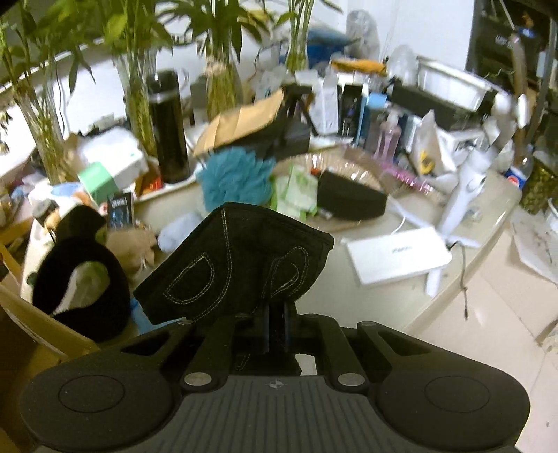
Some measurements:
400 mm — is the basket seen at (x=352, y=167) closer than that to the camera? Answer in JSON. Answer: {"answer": false}
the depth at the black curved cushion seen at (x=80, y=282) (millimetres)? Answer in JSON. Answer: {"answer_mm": 302}
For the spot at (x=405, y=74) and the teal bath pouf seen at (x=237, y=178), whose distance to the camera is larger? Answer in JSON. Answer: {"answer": "spot at (x=405, y=74)"}
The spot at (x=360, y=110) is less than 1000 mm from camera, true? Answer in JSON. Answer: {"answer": true}
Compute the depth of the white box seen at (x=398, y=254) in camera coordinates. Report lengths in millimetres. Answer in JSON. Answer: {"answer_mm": 343}
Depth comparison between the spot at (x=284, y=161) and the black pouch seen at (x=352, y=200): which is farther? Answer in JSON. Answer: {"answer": "spot at (x=284, y=161)"}
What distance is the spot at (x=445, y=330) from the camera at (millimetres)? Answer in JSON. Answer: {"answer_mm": 727}
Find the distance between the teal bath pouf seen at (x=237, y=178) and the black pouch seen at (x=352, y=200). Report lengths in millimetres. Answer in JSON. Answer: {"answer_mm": 178}
